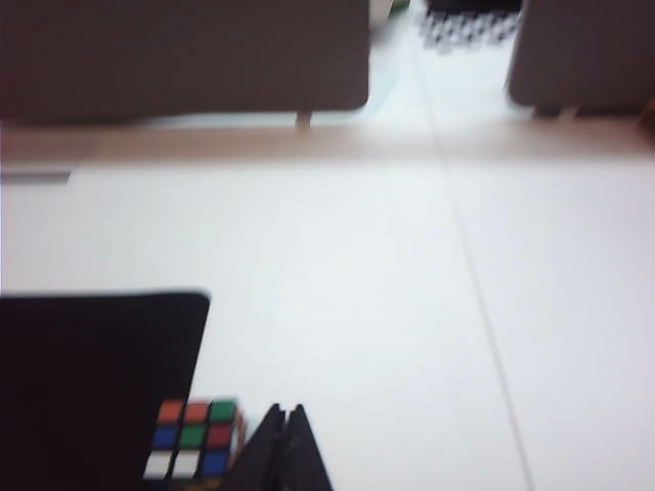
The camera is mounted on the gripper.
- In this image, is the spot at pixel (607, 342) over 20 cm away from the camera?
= yep
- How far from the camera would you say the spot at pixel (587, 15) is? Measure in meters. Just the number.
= 0.59
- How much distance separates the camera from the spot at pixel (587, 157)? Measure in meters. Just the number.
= 0.64
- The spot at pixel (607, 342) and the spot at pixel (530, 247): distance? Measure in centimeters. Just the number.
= 13
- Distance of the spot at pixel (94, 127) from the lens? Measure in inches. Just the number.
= 29
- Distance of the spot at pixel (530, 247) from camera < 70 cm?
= yep
